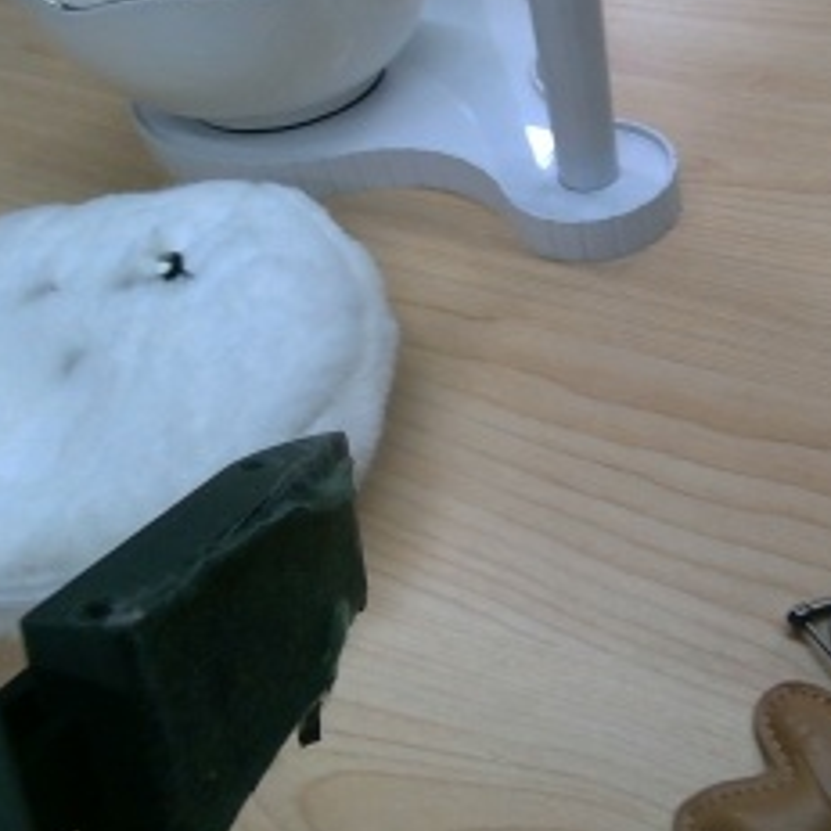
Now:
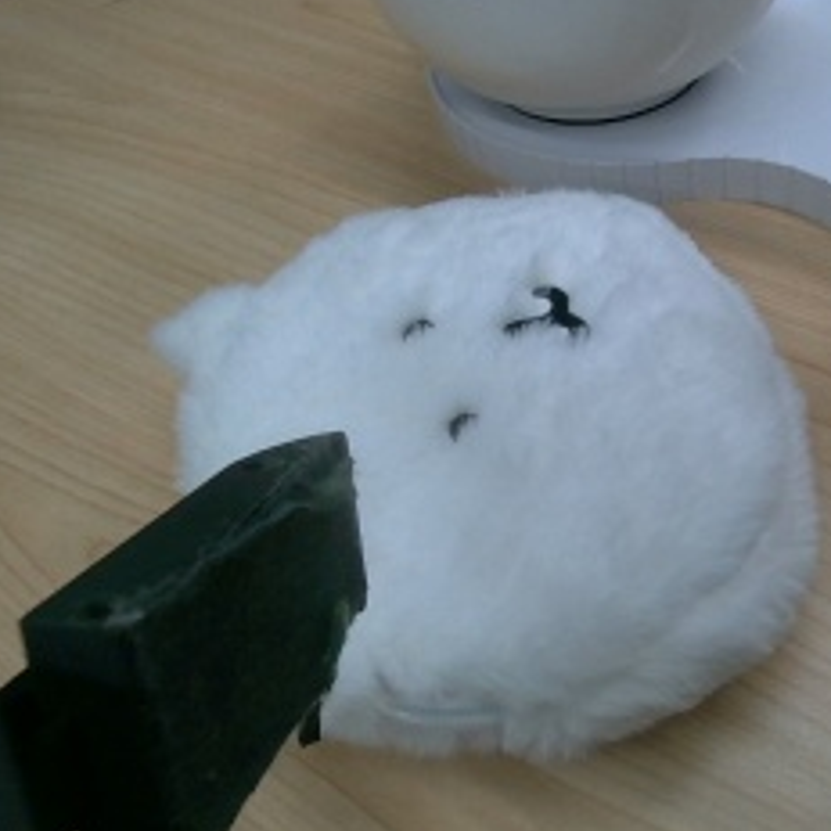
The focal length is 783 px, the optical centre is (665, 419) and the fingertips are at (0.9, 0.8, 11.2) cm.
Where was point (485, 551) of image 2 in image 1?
[71, 454]
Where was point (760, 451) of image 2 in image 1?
[319, 354]
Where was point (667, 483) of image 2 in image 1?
[226, 382]
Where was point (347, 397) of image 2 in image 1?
out of view
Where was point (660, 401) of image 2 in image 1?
[233, 322]
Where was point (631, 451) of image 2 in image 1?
[199, 361]
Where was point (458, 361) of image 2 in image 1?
[71, 314]
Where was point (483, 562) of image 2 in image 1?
[68, 464]
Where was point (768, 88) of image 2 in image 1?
[428, 90]
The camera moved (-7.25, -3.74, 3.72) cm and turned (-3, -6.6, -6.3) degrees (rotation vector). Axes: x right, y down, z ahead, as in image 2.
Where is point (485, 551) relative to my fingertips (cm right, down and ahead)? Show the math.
Same point in image 1: (71, 454)
Lens distortion: small
Corrected for the turn = (71, 454) rotated by (3, 6.6, 6.3) degrees = (203, 356)
Shift in x = 203 - 485 = -282 px
Pixels from centre = 203 - 665 = -462 px
Depth = (focal length × move right - pixels from centre × move ahead) / shift = (783 × (-7.25) - (-462) × 3.72) / (-282) = (-5676.75 - (-1718.64)) / (-282) = -3958.11 / (-282) = 14.0 cm
Right of the camera = (x - centre x) × depth / focal length = (485 - 665) × 14.0 / 783 = -3.2 cm
Down from the camera = (y - centre y) × depth / focal length = (551 - 419) × 14.0 / 783 = 2.4 cm
From the fingertips = (right, down, depth) - fingertips = (-3.2, 2.4, 14.0) - (0.9, 0.8, 11.2) = (-4.1, 1.6, 2.8) cm
Between the fingers? no
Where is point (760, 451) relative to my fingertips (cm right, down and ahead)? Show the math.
Same point in image 1: (319, 354)
Lens distortion: small
Corrected for the turn = (319, 354) rotated by (3, 6.6, 6.3) degrees = (431, 285)
Shift in x = 431 - 760 = -329 px
Pixels from centre = 431 - 665 = -234 px
Depth = (focal length × move right - pixels from centre × move ahead) / shift = (783 × (-7.25) - (-234) × 3.72) / (-329) = (-5676.75 - (-870.48)) / (-329) = -4806.27 / (-329) = 14.6 cm
Right of the camera = (x - centre x) × depth / focal length = (760 - 665) × 14.6 / 783 = 1.8 cm
Down from the camera = (y - centre y) × depth / focal length = (451 - 419) × 14.6 / 783 = 0.6 cm
From the fingertips = (right, down, depth) - fingertips = (1.8, 0.6, 14.6) - (0.9, 0.8, 11.2) = (0.9, -0.2, 3.4) cm
Between the fingers? no
